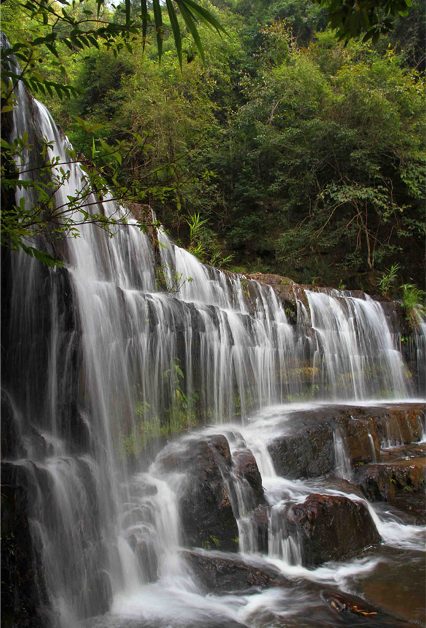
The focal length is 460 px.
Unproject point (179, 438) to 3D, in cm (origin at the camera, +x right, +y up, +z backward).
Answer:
(-43, -159, -590)

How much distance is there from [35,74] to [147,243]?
6.27 meters

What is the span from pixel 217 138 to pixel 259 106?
2.19 m

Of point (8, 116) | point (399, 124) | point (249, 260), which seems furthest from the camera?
point (249, 260)

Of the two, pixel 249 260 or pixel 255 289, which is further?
pixel 249 260

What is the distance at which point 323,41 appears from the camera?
53.9 feet

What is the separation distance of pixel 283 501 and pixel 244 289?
16.3ft

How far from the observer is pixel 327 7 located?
2.55m

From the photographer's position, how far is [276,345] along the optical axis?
8.93 meters

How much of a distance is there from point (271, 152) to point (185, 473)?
520 inches

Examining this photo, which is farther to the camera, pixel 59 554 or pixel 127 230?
pixel 127 230

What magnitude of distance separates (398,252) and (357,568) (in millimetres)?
11875

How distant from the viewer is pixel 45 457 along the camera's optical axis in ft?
13.7

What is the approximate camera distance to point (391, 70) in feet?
45.7

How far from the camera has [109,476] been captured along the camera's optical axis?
475cm

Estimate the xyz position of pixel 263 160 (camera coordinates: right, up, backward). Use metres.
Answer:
(1.79, 5.44, -16.45)

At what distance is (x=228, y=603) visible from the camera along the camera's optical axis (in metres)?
4.05

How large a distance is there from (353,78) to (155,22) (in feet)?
44.2

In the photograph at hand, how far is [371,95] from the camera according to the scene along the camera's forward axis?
1295cm

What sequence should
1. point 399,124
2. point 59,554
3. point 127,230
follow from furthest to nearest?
point 399,124
point 127,230
point 59,554

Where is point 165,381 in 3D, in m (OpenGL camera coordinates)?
(-0.66, -0.93, -6.36)

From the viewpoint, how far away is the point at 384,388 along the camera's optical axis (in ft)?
33.1
